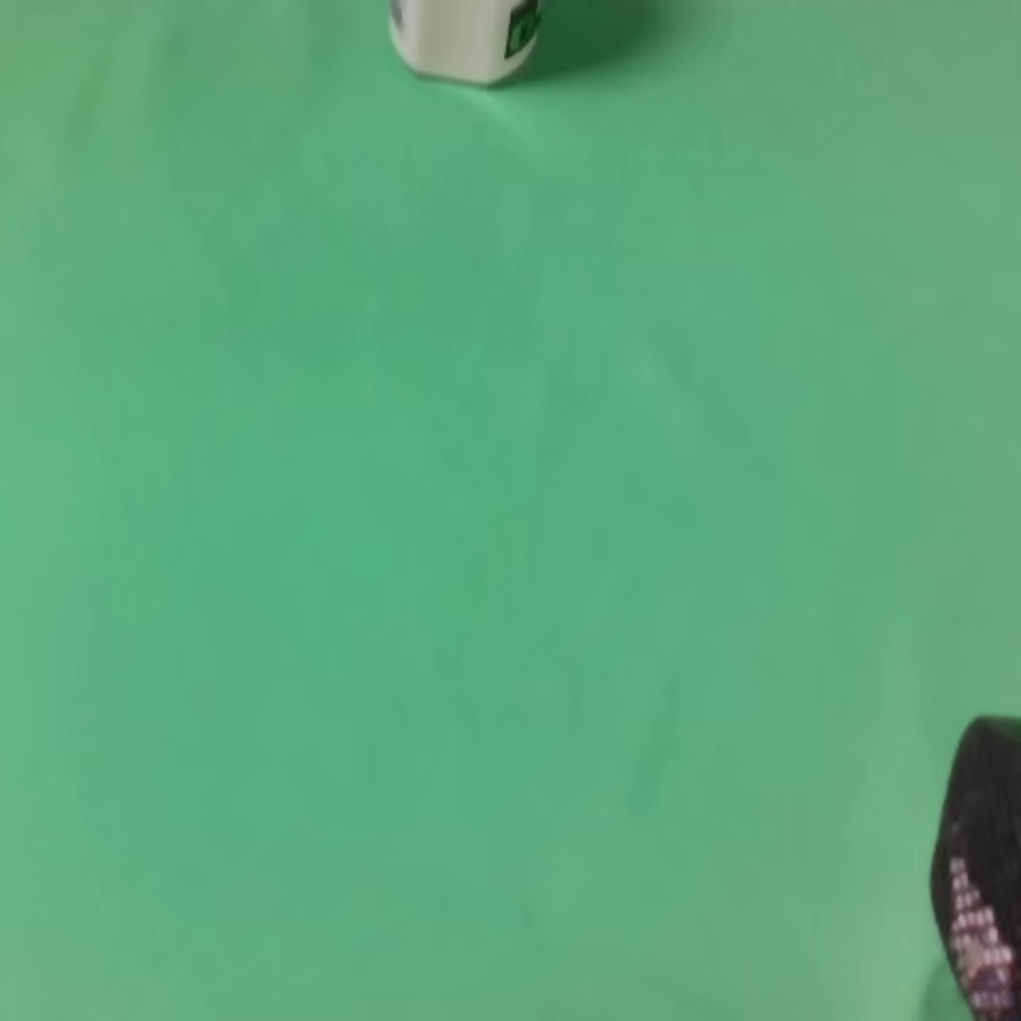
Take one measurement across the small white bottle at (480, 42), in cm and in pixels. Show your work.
Real size ≈ 5.3 cm
Opposite edges: (394, 42), (534, 42)
Size in pixels = 534 - 394 = 140 px
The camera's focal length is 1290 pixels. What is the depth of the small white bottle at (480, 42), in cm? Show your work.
Distance from the camera = focal length * real size / size in pixels = 1290 * 5.3 / 140 = 48.8 cm
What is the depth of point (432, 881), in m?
0.390
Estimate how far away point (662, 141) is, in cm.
49.2
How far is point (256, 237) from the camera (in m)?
0.476
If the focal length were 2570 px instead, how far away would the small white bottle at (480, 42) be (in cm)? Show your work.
Distance from the camera = focal length * real size / size in pixels = 2570 * 5.3 / 140 = 97.3 cm
